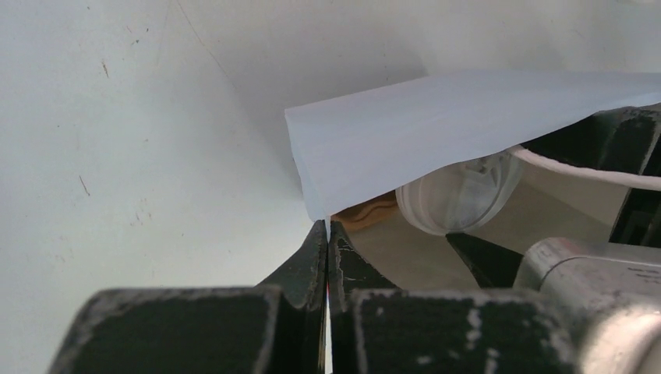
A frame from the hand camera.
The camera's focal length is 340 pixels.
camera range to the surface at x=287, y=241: 39 cm
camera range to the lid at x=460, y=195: 22 cm
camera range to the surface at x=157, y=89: 39 cm
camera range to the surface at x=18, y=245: 36 cm
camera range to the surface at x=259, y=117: 40 cm
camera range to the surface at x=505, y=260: 20 cm
